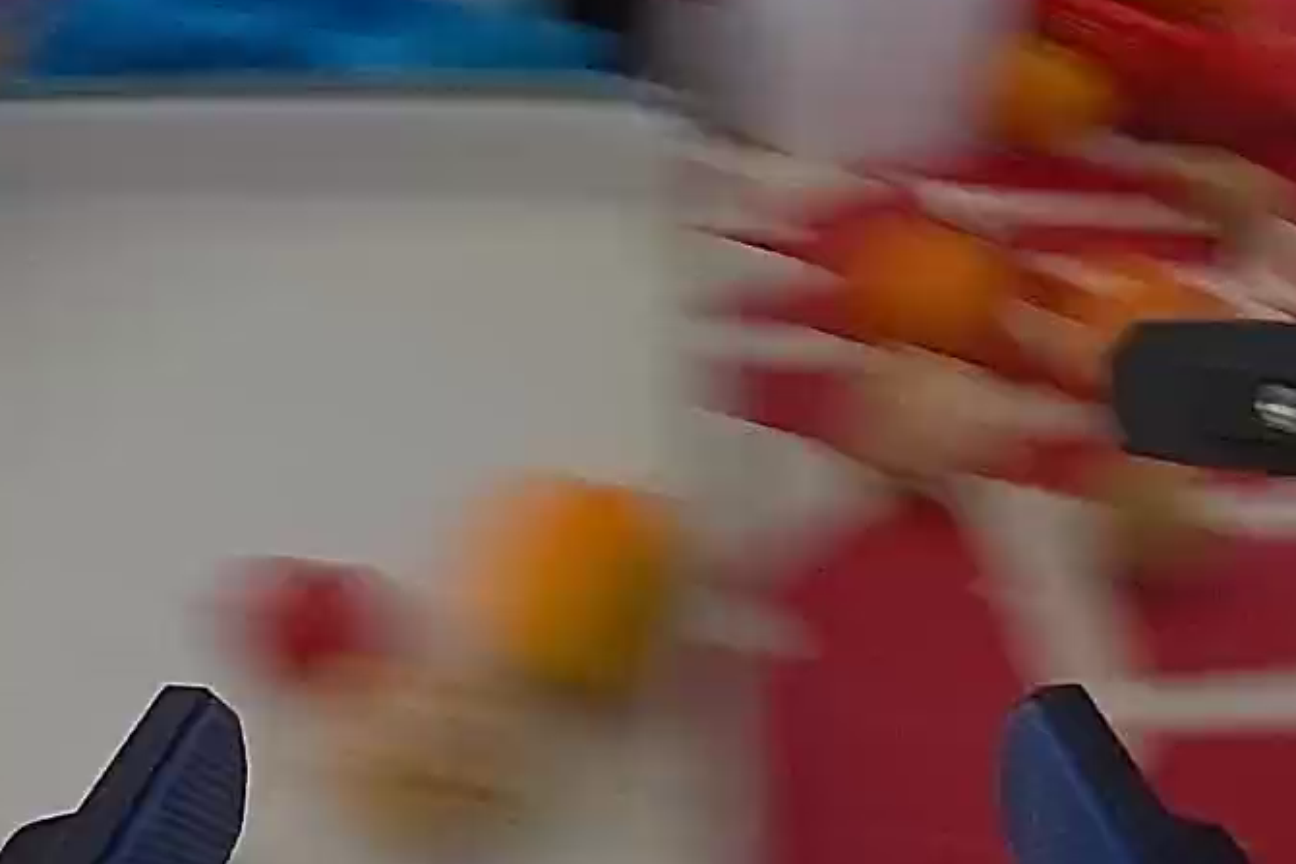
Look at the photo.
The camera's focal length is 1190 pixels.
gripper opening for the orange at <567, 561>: 3.6 cm
